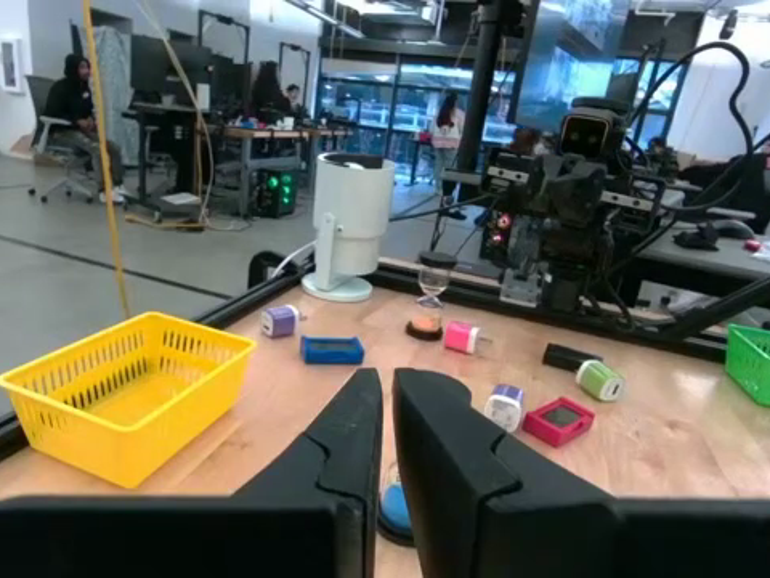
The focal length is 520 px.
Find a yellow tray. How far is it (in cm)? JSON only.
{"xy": [117, 398], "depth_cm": 41.8}
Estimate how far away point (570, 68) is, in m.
1.265
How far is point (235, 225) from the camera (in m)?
4.355
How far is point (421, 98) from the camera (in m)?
4.550
